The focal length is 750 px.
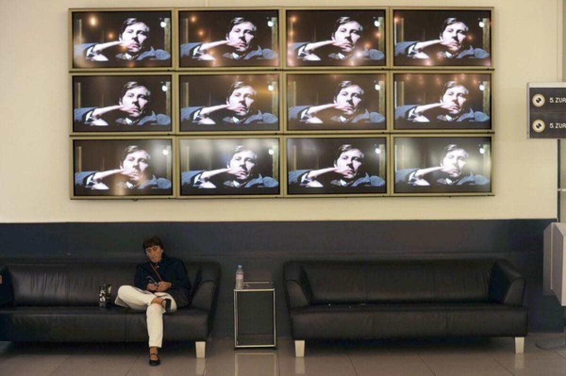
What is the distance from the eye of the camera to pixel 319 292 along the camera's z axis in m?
6.93

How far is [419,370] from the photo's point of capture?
6012 mm

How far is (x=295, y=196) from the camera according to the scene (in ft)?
23.4

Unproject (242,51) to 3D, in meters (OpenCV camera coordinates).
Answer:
(-0.38, -1.30, 7.12)

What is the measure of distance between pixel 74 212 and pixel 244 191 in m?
1.68

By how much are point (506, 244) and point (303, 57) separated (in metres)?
2.69

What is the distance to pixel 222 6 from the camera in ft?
23.7

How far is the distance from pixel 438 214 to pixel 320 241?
3.89 ft

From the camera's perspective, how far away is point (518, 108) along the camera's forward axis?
7324 millimetres

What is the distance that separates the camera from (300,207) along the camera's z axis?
23.9 feet

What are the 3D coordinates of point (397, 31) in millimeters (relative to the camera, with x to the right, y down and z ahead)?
(1097, -1499, 7160)

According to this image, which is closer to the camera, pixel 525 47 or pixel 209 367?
pixel 209 367

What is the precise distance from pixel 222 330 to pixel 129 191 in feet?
5.28

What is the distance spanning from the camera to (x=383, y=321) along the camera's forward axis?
638 cm

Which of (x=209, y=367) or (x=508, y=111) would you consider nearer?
(x=209, y=367)

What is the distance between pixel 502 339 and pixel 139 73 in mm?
4264

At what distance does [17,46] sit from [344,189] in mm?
3440

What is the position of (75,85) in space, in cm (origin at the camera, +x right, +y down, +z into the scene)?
(-198, -98, 714)

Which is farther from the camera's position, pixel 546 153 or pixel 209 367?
pixel 546 153

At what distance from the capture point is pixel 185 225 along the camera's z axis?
7.24m

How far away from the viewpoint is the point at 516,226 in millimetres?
7344
